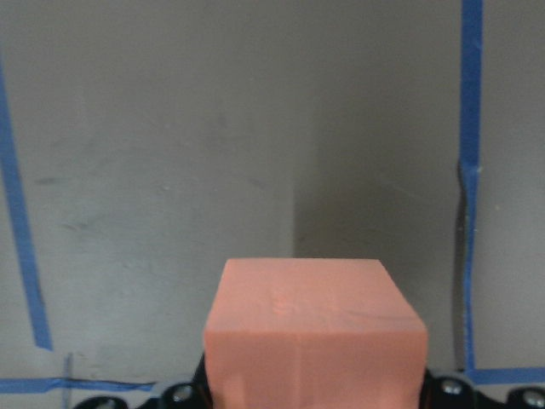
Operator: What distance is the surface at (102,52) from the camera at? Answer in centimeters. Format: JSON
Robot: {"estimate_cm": 19.4}
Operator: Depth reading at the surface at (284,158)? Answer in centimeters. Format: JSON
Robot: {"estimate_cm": 20.1}
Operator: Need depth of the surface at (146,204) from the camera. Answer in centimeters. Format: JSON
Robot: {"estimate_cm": 20.8}
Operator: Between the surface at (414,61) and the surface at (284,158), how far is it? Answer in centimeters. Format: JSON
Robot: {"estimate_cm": 7.8}
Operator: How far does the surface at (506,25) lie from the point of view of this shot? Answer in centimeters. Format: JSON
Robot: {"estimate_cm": 18.6}
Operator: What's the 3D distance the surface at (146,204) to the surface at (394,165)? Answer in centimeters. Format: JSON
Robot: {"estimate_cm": 13.0}
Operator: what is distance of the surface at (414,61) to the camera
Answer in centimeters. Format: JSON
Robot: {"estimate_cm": 19.0}
